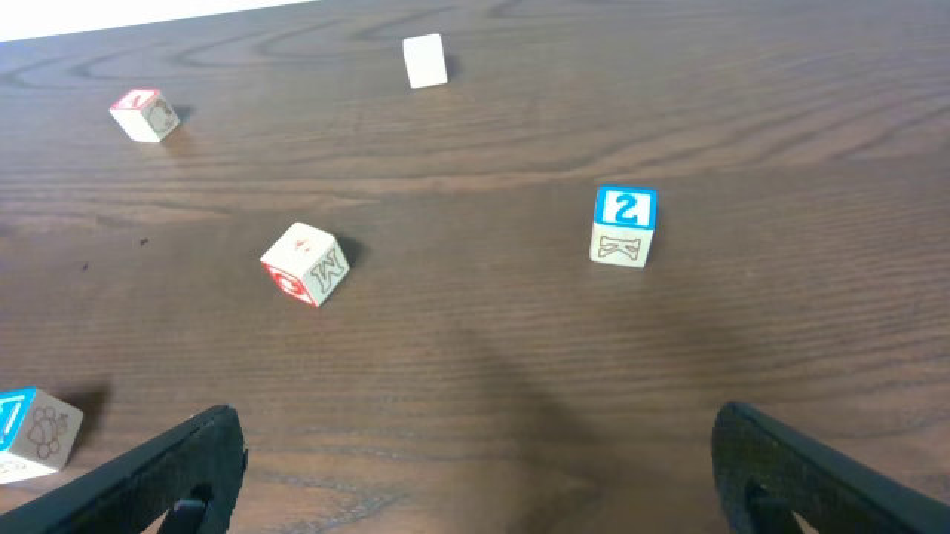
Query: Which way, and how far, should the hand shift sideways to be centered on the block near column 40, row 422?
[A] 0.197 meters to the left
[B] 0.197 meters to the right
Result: [A]
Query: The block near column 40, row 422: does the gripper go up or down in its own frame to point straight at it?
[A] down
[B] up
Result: [A]
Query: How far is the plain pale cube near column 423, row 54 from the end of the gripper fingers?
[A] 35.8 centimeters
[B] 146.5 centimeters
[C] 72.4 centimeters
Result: [A]
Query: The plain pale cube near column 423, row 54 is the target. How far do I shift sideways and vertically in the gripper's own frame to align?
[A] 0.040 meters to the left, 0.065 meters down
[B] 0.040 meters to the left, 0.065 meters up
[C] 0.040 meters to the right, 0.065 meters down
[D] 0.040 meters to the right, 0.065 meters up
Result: [B]
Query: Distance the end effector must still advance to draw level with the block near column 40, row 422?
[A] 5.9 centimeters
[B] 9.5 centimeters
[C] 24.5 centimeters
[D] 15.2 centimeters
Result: [B]
